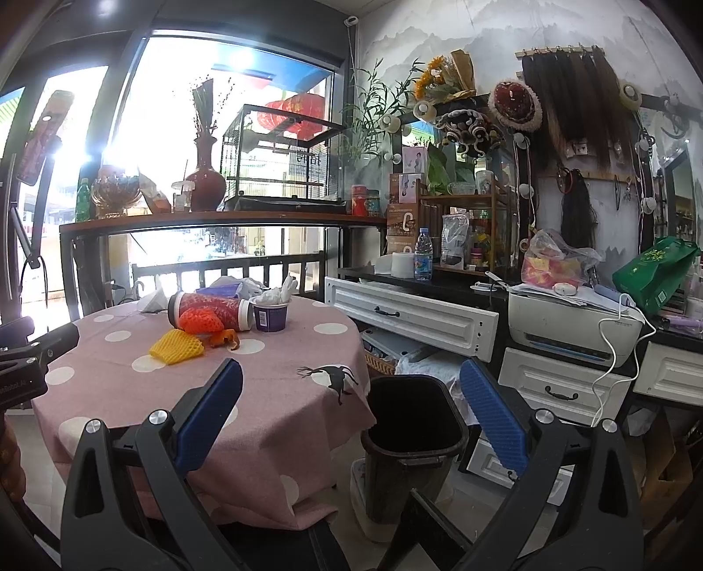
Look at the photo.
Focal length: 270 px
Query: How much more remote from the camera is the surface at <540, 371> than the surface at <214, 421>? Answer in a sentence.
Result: The range offset of the surface at <540, 371> beyond the surface at <214, 421> is 52.6 centimeters.
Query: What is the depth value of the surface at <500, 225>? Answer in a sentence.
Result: The estimated depth of the surface at <500, 225> from the camera is 97.3 centimeters.
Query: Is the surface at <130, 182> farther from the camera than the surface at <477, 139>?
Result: No
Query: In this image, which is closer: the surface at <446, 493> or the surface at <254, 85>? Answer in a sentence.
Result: Of the two, the surface at <446, 493> and the surface at <254, 85>, the one nearest the camera is the surface at <446, 493>.
